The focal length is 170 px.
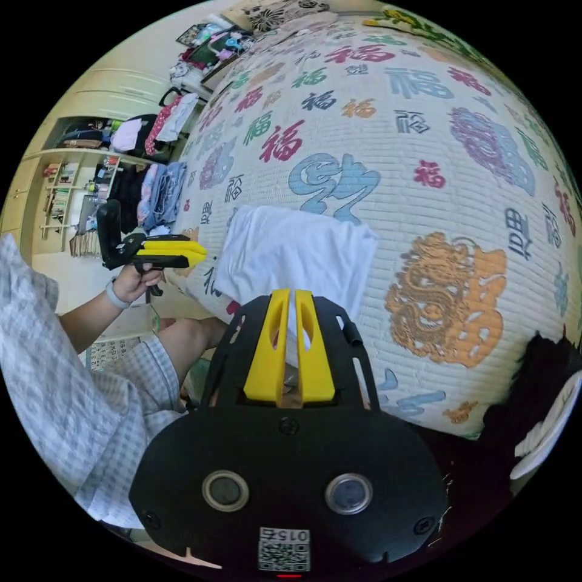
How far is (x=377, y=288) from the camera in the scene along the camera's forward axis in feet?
0.612

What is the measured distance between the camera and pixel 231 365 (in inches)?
2.67

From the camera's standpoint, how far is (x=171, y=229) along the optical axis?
1.653 feet

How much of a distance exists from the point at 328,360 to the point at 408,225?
7.20 inches

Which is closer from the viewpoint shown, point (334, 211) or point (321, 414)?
point (321, 414)

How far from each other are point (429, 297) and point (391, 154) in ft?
0.613

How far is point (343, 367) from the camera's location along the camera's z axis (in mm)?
68

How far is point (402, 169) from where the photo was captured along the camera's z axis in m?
0.151

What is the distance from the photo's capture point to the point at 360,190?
184 millimetres

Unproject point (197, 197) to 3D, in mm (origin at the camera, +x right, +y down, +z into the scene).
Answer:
(-269, -277, 394)

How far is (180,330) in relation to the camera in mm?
421

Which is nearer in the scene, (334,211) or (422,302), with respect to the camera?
(422,302)

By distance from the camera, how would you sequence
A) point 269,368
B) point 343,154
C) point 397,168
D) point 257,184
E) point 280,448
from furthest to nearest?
point 257,184 > point 343,154 > point 397,168 > point 269,368 > point 280,448

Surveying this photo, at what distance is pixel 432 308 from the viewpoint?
0.152 metres

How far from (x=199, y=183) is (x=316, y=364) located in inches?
21.81

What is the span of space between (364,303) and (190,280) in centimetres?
43.0

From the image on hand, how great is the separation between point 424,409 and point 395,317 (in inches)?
5.66

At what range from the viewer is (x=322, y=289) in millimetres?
221

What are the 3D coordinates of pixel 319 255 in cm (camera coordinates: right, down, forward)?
(3.5, -5.3, 21.9)

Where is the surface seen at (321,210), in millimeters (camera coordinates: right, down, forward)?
(39, -117, 214)

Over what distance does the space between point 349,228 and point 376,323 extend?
0.122m

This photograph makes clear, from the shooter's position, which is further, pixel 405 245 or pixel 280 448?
pixel 405 245

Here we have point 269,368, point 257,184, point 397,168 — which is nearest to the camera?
point 269,368
